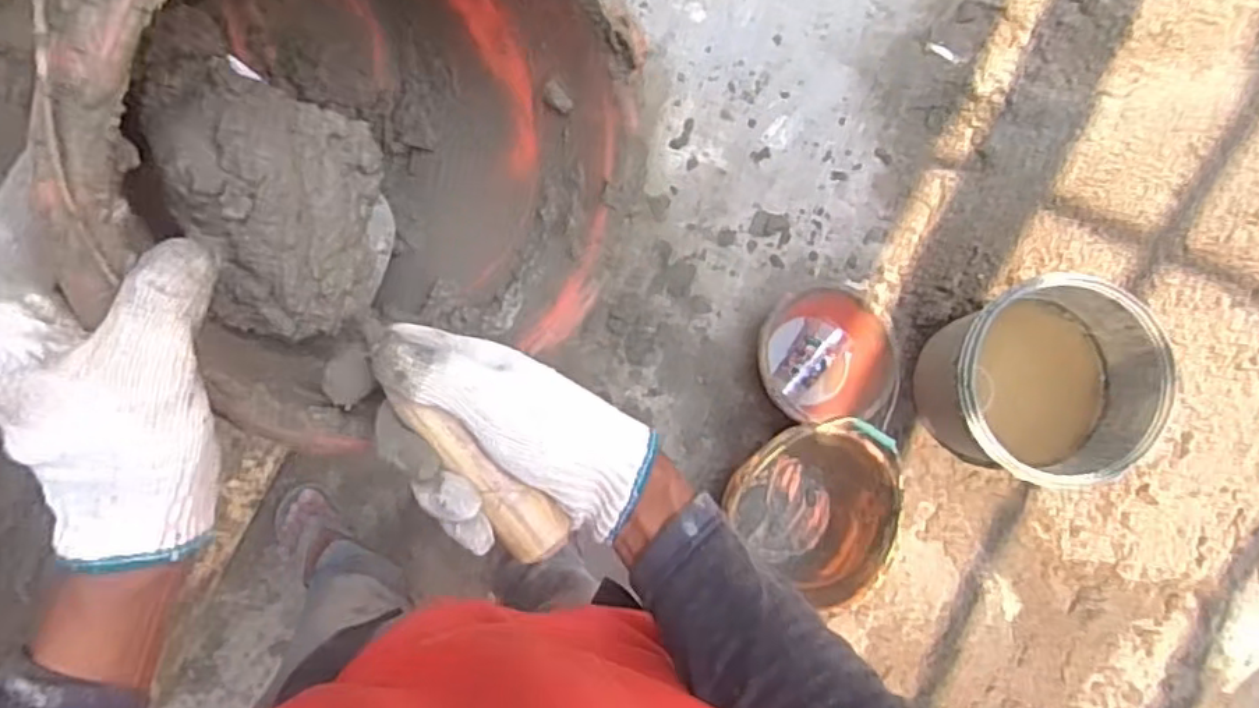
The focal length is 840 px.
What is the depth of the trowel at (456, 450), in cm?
43.0
